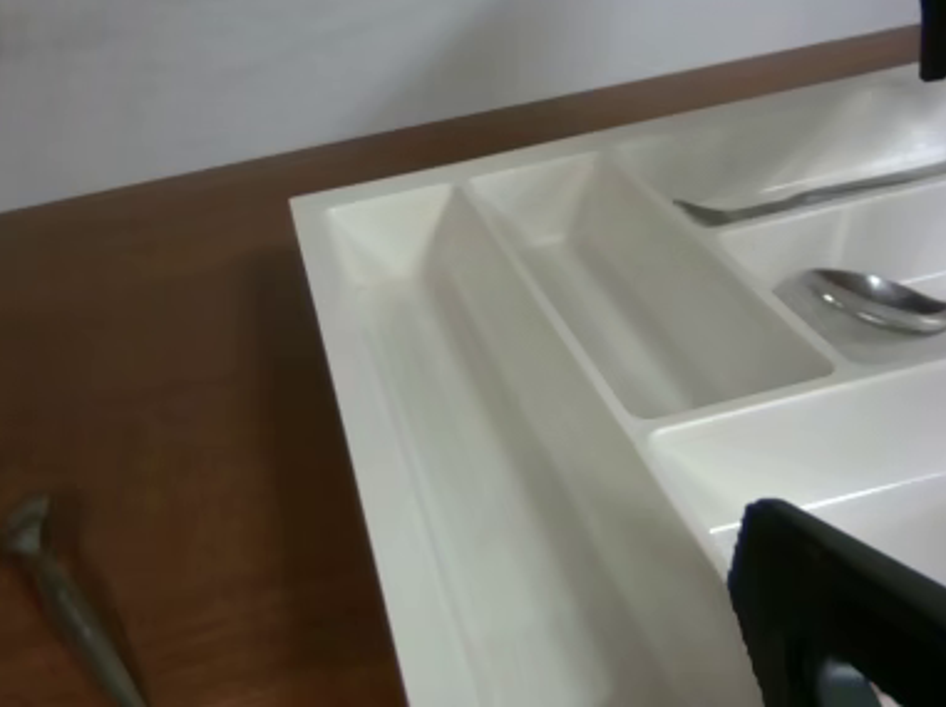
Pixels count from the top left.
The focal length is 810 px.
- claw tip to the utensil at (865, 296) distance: 14.0 inches
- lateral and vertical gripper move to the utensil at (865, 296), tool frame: right 9.1 inches, down 4.0 inches
